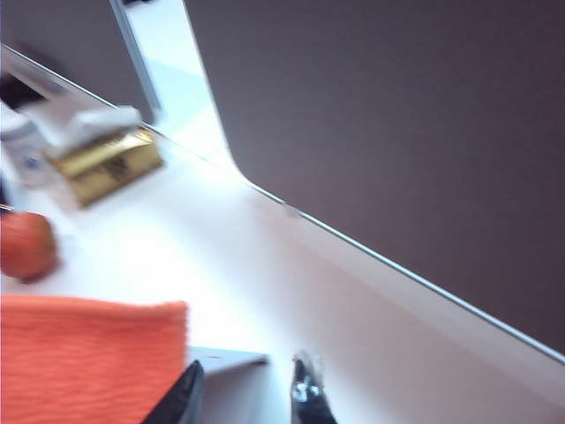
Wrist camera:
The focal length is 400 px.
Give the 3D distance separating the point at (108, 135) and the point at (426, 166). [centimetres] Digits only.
46.1
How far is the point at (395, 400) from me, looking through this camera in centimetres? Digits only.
30.6
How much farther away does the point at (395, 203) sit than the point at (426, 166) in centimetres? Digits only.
4.6
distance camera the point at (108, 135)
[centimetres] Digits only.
57.2
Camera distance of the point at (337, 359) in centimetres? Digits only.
33.8
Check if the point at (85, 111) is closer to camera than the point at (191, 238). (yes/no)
No
